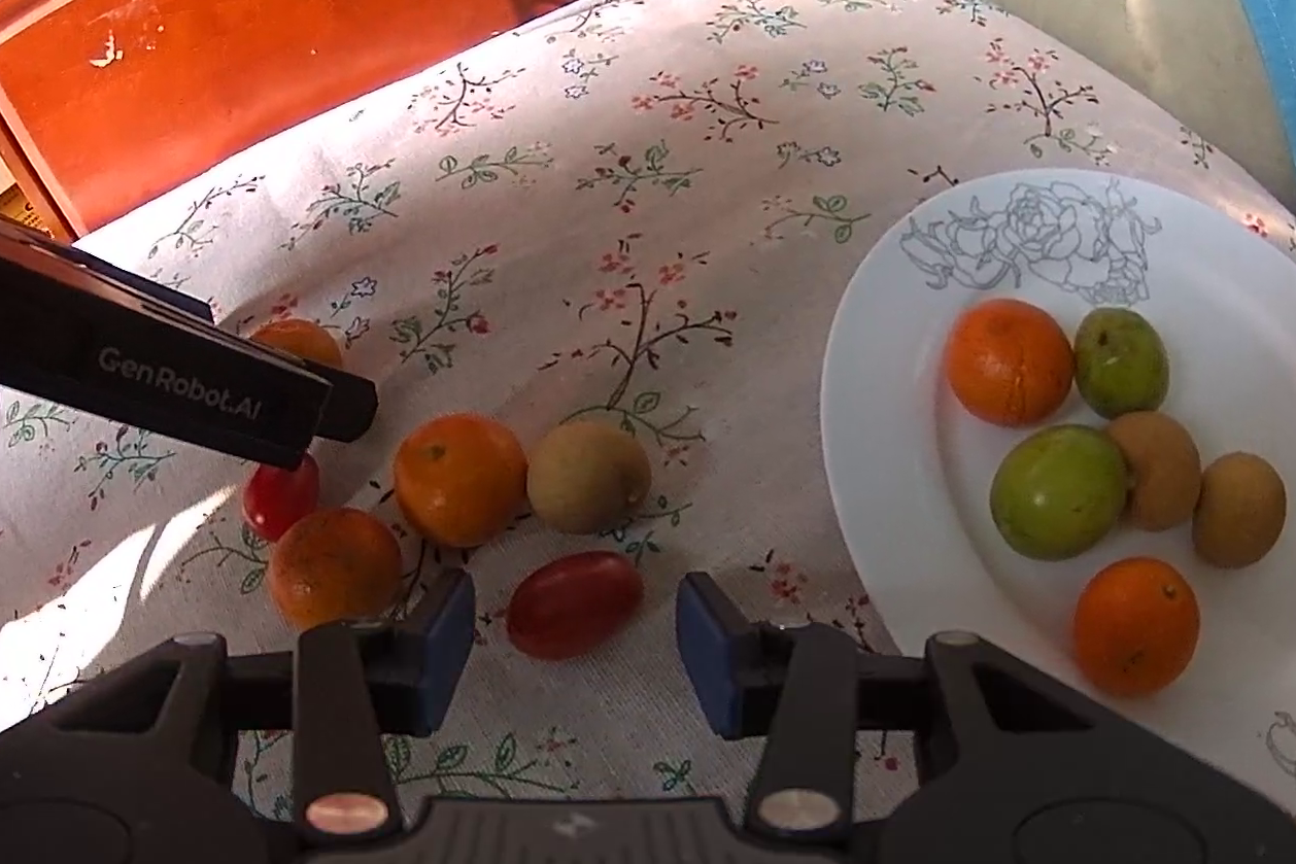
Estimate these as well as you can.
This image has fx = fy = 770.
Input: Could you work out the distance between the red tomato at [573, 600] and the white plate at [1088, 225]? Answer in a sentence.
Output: It's about 19.7 cm.
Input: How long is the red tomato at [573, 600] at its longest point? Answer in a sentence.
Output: It measures roughly 3.1 cm.
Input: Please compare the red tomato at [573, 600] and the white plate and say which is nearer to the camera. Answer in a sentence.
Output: The red tomato is in front.
